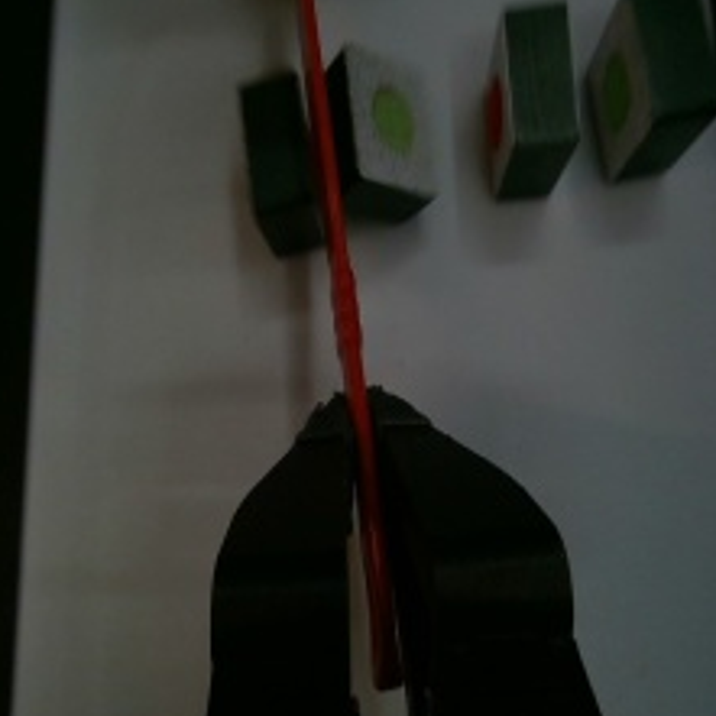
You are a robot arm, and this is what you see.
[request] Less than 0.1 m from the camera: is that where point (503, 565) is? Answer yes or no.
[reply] yes
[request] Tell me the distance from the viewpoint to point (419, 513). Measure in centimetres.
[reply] about 8.3 cm
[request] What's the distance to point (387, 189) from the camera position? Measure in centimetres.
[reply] about 15.9 cm
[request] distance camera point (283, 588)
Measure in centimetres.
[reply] about 7.1 cm
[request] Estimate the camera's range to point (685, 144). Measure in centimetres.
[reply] about 16.3 cm
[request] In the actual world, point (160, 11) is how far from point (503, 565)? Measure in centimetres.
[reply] about 21.1 cm
